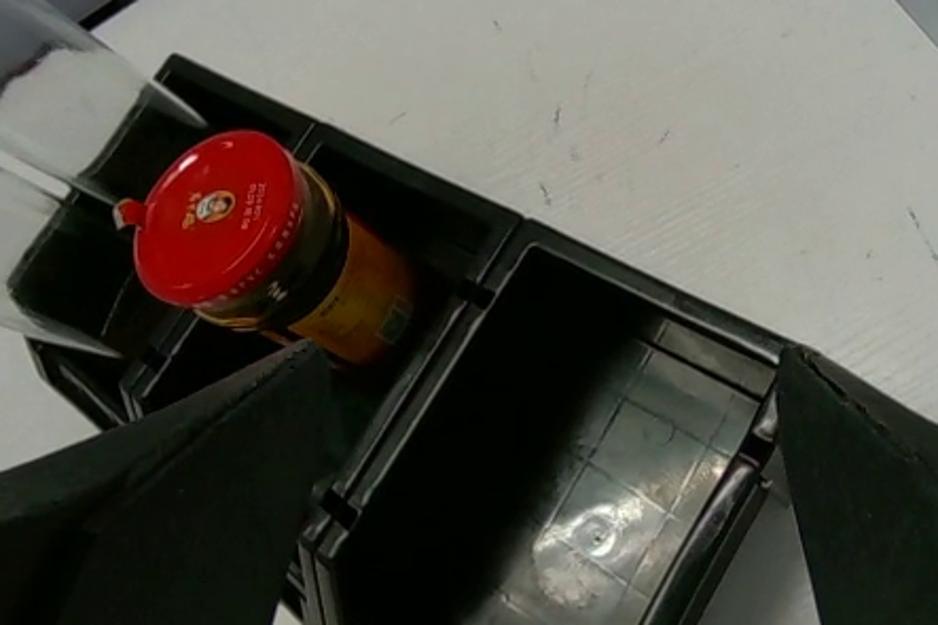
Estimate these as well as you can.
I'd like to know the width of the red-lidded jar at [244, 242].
About 2.3 in
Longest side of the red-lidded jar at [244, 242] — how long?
About 4.1 in
